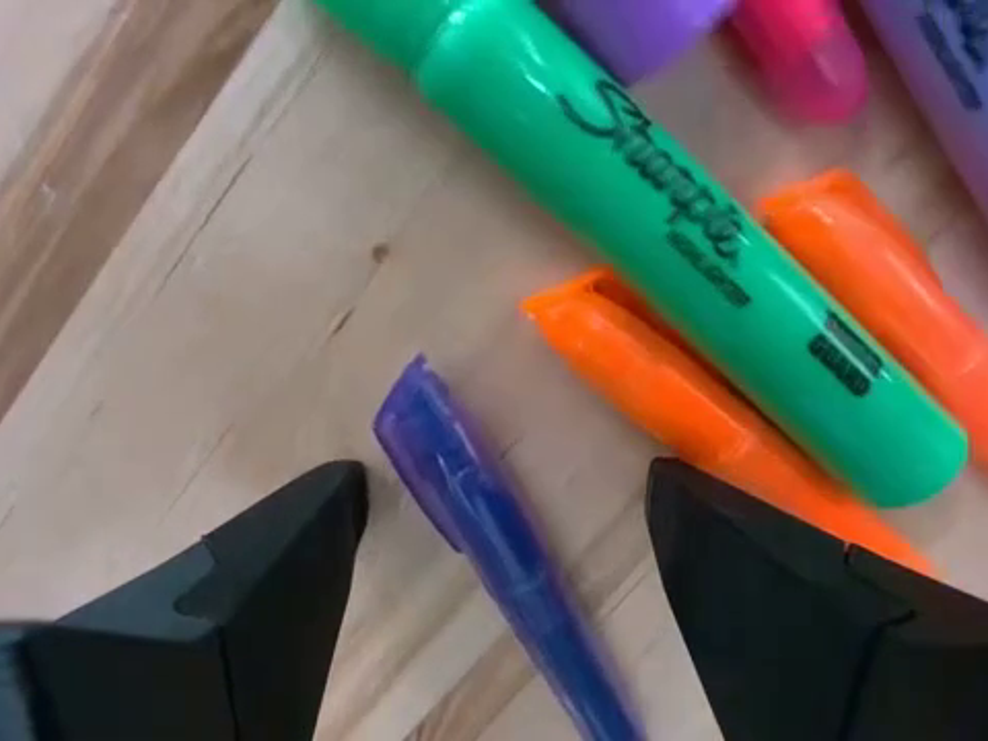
**If this photo were flipped horizontally, which side of the fat green marker at (694, 227) would the slim purple marker at (490, 546) appear on, right or left?**
right

**In which direction, leftward or rightward from the camera, would a sideways sweep of the slim purple marker at (490, 546) bring it into contact with the fat green marker at (694, 227)?**
rightward

